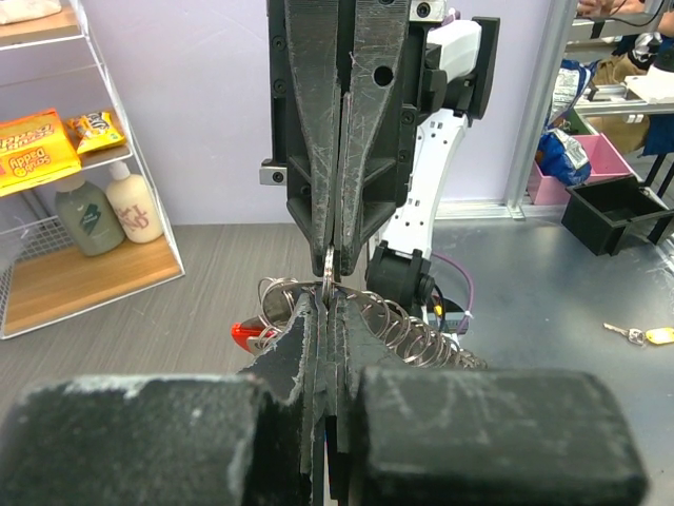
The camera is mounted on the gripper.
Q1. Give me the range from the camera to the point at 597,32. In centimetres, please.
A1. Maybe 72.8 centimetres.

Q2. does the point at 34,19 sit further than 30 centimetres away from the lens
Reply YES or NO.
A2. YES

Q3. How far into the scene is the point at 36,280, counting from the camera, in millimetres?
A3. The point at 36,280 sits about 745 millimetres away.

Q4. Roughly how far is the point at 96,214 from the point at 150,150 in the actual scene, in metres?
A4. My estimate is 0.156 metres.

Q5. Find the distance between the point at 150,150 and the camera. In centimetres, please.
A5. It's about 78.9 centimetres away.

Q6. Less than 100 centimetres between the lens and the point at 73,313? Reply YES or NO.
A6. YES

